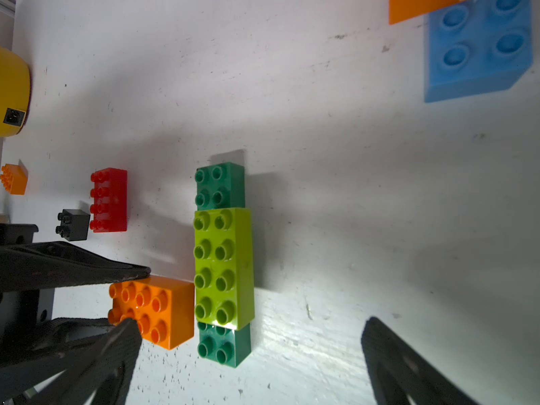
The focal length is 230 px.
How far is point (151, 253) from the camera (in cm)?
22.5
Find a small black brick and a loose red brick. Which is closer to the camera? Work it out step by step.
Small black brick: pixel (72, 225), depth ~ 27.8 cm
Loose red brick: pixel (109, 199), depth ~ 23.6 cm
Compare the depths: 23.6 < 27.8
Answer: loose red brick
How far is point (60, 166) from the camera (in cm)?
35.0
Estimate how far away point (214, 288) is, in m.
0.13
